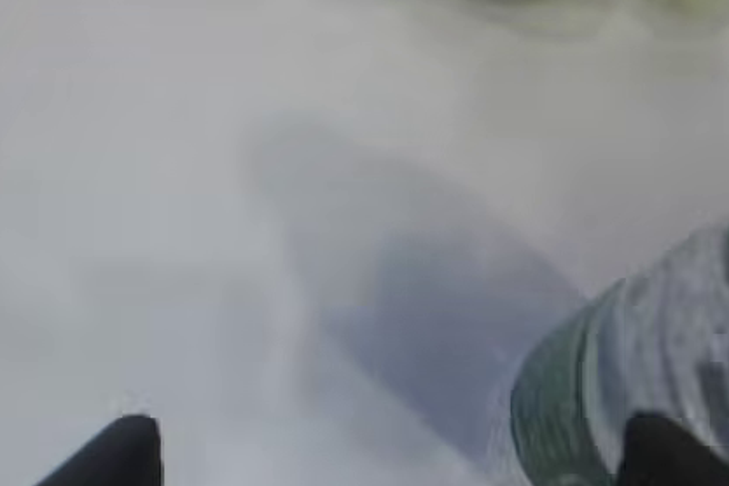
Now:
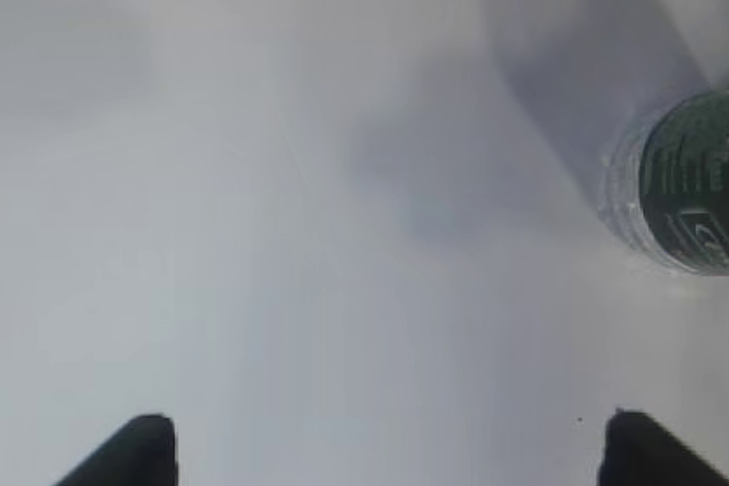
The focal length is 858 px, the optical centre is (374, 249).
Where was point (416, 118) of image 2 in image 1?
[245, 420]
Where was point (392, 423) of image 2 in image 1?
out of view
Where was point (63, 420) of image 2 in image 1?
out of view
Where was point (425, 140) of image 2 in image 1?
[260, 445]
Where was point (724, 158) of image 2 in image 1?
[571, 405]
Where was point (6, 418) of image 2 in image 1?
out of view
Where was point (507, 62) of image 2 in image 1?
[346, 331]
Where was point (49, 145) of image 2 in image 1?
out of view
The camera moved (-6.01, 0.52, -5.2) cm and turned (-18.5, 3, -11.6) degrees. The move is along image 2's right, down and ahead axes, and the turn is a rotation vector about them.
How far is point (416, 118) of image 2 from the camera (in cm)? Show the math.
Match in image 1: (245, 420)
Lens distortion: small
Corrected for the turn = (245, 420) rotated by (18.5, -3, 11.6) degrees = (196, 108)
Disparity in x = 196 - 416 = -220 px
Pixels from centre = 196 - 374 = -178 px
Depth = (focal length * move right - pixels from centre * move ahead) / disparity = (858 * (-6.01) - (-178) * (-5.2)) / (-220) = (-5156.58 - 925.6) / (-220) = -6082.18 / (-220) = 27.6 cm
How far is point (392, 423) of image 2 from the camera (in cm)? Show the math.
Match in image 1: out of view, so can't triangulate
Depth: about 27.7 cm
